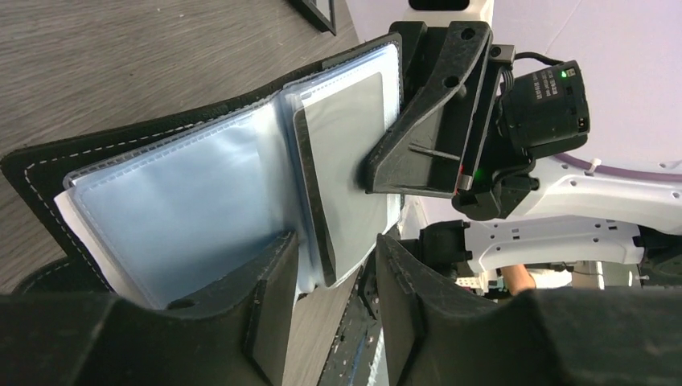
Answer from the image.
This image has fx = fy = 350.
- How much distance separates the camera from point (380, 169)?
A. 10.0 centimeters
B. 4.3 centimeters
C. 6.5 centimeters
D. 15.3 centimeters
- D. 15.3 centimeters
- Now find how far point (318, 326) is from point (380, 169).
A. 16.9 centimeters
B. 29.7 centimeters
- B. 29.7 centimeters
- Can you tell how much farther the camera is from point (409, 244) than from point (57, 161)?
A. 25.5 centimeters
B. 47.9 centimeters
C. 89.9 centimeters
D. 13.6 centimeters
- B. 47.9 centimeters
- does point (89, 284) sit closer to the lens than point (318, 326) does
A. No
B. Yes
- B. Yes
- If you measured from the camera, would point (246, 171) or point (623, 27) be closer?
A. point (246, 171)
B. point (623, 27)
- A. point (246, 171)
